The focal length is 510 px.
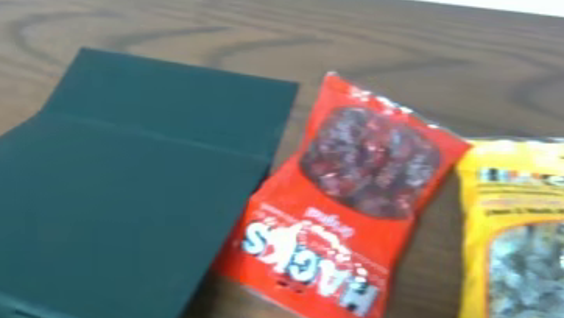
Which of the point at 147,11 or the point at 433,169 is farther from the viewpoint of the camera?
the point at 147,11

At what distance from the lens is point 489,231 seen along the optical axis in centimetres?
30.3

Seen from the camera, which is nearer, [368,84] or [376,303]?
[376,303]

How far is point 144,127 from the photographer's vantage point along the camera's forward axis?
15.42 inches

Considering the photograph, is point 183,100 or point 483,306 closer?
point 483,306

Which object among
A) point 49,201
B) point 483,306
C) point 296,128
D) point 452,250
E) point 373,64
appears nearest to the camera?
point 483,306

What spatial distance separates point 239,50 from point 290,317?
0.235m

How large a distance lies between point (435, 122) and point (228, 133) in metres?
0.153

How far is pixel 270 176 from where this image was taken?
1.186ft

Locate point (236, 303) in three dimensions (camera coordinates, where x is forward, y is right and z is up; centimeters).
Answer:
(31.0, -2.9, -9.1)

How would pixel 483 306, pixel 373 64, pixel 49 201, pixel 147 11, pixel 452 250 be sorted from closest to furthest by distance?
pixel 483 306
pixel 49 201
pixel 452 250
pixel 373 64
pixel 147 11

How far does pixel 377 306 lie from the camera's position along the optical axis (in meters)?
0.292

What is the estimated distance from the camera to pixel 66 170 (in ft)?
1.094

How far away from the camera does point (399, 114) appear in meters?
0.357

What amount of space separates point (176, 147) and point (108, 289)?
15.1 cm

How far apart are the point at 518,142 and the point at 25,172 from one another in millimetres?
328

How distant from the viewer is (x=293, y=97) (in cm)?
40.4

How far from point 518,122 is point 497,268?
0.136 meters

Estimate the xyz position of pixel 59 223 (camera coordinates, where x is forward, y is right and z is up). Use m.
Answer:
(0.284, -0.130, -0.038)

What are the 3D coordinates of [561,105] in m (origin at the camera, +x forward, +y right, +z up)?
(0.390, 0.202, 0.038)

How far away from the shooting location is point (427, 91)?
403mm

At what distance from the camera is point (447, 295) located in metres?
0.310

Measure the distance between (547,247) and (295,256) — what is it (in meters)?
0.141
